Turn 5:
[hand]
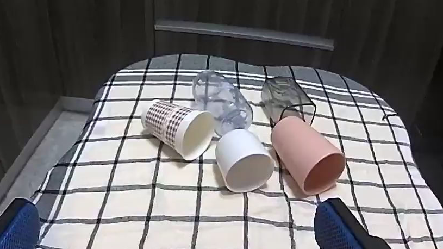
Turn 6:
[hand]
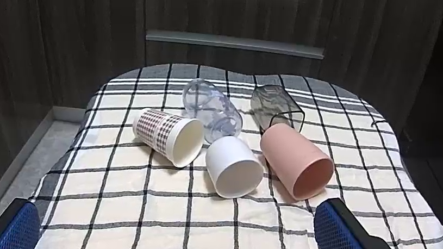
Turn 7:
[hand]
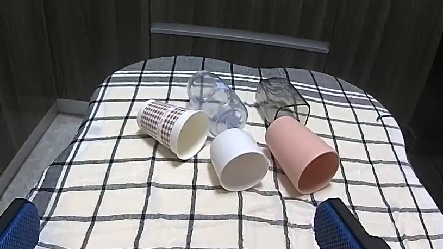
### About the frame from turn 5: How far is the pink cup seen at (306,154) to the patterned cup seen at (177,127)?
around 17.6 cm

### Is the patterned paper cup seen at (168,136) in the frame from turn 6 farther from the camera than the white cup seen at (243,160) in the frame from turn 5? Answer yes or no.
yes

